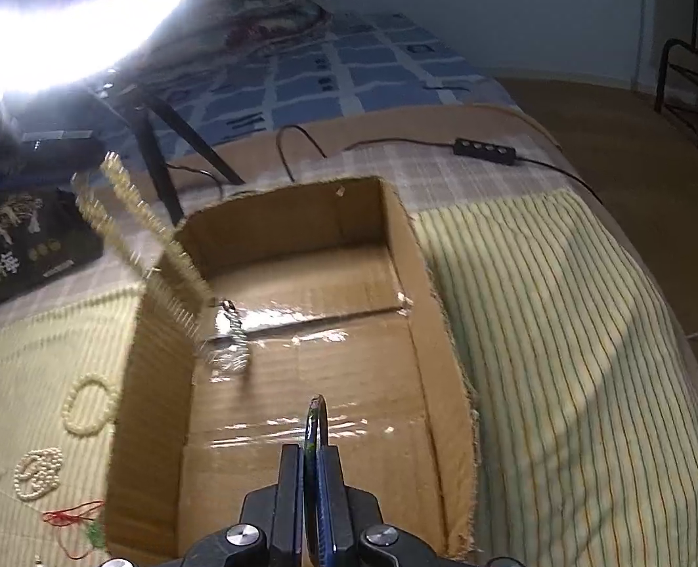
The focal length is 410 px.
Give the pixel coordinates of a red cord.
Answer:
(72, 517)

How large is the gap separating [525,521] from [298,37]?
1137mm

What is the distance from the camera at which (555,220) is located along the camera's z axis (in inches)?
12.77

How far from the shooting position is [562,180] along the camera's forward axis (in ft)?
1.221

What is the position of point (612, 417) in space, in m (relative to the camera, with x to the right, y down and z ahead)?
(0.170, 0.075, 0.206)

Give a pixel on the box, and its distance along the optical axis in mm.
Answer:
(420,300), 242 mm

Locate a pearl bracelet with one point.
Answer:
[90, 403]

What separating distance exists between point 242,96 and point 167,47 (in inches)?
16.21

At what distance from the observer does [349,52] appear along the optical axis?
87.4 cm

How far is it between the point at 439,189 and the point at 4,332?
0.513 meters

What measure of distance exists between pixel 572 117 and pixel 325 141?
47.77 inches

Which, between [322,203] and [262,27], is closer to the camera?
[322,203]

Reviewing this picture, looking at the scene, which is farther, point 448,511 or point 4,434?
point 4,434

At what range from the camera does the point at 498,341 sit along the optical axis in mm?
255

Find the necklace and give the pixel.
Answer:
[141, 235]

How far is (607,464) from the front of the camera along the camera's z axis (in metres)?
0.189

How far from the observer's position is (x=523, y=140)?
442 millimetres

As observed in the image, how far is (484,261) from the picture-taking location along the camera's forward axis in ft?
0.999

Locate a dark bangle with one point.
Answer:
[315,419]

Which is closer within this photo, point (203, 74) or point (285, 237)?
point (285, 237)

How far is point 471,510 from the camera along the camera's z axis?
0.133 meters

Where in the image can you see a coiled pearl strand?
(37, 471)

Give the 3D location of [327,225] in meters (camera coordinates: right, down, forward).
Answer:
(-0.017, -0.047, 0.322)
